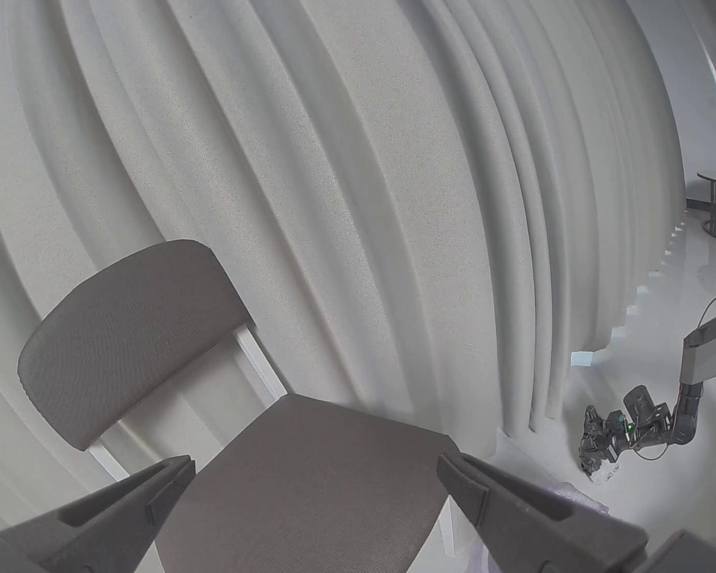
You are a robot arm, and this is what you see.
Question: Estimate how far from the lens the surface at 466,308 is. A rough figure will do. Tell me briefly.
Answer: 0.49 meters.

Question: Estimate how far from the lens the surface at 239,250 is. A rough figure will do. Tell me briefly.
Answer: 0.38 meters.

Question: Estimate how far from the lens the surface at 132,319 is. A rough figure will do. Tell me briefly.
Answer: 0.31 meters.

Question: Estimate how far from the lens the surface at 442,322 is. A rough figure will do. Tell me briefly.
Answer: 0.51 meters.

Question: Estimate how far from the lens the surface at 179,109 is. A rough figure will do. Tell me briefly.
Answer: 0.29 meters.

